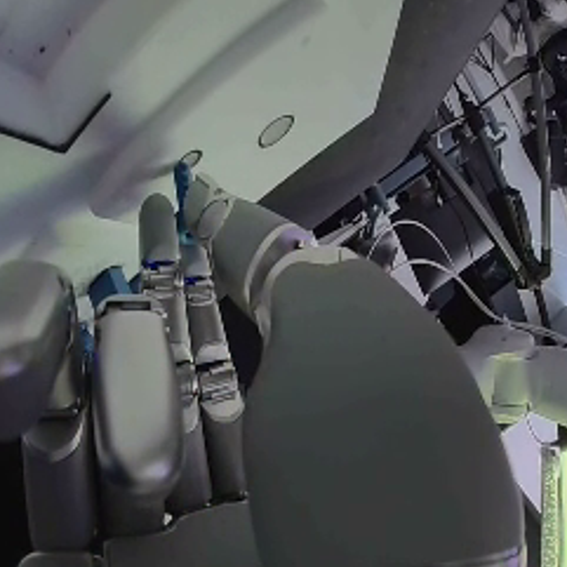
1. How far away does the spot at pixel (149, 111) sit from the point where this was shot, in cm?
10.1 cm
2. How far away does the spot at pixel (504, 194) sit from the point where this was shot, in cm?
58.7 cm
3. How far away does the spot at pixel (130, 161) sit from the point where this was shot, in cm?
11.1 cm
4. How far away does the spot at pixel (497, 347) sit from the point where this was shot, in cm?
41.6 cm
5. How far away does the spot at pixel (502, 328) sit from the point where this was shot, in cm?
44.0 cm
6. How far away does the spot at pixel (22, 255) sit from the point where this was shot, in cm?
10.7 cm
